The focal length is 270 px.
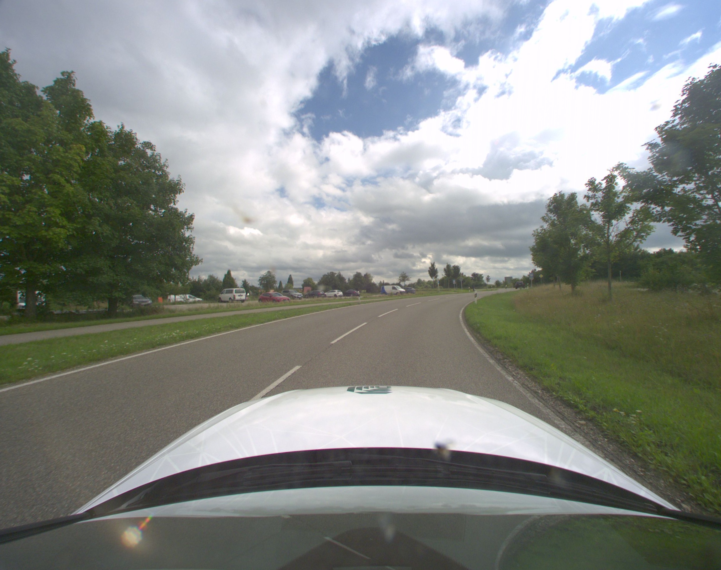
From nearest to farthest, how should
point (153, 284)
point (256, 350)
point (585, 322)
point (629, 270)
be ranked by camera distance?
1. point (256, 350)
2. point (585, 322)
3. point (153, 284)
4. point (629, 270)

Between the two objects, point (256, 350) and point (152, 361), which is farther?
point (256, 350)

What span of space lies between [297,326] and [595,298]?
14.5 meters

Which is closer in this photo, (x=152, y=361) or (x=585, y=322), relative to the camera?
(x=152, y=361)

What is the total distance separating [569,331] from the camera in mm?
8818

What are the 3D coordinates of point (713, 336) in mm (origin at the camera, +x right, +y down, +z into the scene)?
(7701, 1164, 5972)

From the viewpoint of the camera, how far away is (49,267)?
13.1m

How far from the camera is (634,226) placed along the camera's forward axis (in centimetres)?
1289

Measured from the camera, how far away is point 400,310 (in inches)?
617

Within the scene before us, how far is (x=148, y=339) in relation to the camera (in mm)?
7725

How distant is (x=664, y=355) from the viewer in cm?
554

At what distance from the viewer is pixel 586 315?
10549 millimetres

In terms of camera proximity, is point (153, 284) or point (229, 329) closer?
point (229, 329)

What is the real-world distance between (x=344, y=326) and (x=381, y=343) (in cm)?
317

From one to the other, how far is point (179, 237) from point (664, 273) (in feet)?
95.4

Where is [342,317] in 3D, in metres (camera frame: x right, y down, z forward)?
(-1.05, 1.54, 12.30)

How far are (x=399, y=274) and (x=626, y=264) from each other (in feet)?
149

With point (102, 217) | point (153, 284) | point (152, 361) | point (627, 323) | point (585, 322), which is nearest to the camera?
point (152, 361)

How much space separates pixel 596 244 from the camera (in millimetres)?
13770

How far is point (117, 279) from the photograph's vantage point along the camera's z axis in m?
12.9

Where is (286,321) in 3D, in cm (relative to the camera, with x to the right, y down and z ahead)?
(-325, 155, 1115)

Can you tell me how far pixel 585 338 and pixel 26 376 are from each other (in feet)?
39.0

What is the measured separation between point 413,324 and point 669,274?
18.0 metres
